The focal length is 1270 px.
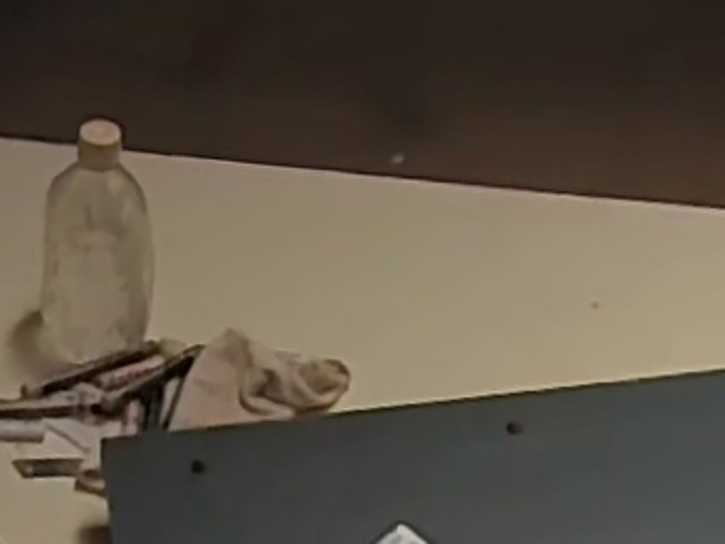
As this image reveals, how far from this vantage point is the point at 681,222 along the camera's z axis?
1230mm

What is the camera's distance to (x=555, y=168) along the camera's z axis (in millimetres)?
2824

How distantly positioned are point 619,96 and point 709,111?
209mm

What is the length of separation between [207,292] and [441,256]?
0.234 m

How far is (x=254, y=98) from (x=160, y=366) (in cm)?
184.4

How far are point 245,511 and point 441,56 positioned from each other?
2.029 m

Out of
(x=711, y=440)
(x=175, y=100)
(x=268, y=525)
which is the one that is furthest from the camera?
(x=175, y=100)

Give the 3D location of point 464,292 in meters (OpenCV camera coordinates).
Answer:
(0.099, 0.019, 1.251)

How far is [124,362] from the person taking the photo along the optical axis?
97.5cm

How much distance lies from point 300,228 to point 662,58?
67.39 inches

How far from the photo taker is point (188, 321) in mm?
1247

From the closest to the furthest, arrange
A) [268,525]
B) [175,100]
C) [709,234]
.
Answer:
[268,525]
[709,234]
[175,100]

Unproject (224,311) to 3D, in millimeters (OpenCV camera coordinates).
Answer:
(-137, 39, 1257)

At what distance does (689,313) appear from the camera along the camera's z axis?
1221 mm

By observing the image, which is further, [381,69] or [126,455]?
[381,69]

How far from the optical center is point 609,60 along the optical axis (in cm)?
277.1

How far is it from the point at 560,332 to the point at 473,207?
148mm

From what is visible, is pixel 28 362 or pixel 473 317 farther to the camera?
pixel 473 317

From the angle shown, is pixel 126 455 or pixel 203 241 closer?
pixel 126 455

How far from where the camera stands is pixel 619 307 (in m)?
1.208

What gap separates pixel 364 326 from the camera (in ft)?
4.140

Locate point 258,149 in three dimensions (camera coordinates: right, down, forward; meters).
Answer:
(-0.226, -0.265, 2.730)

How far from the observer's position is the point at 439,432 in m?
0.892
